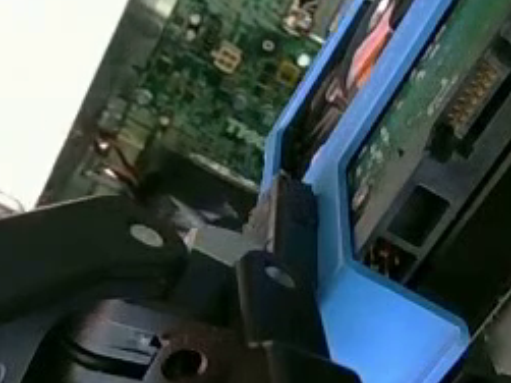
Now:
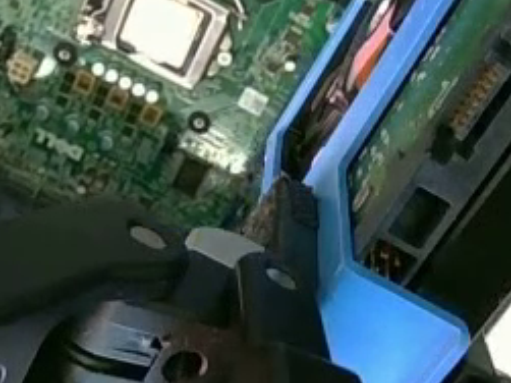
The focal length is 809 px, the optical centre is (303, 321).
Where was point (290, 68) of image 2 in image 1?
hidden
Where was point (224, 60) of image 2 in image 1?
hidden
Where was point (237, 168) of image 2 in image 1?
hidden
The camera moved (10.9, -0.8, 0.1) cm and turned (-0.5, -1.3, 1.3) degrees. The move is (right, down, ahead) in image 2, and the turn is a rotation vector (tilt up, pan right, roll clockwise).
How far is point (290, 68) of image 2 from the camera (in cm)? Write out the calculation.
Same point in image 1: hidden, so can't triangulate
Depth by eye ≈ 39.9 cm
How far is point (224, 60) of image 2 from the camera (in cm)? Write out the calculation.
Same point in image 1: hidden, so can't triangulate
Depth by eye ≈ 40.2 cm
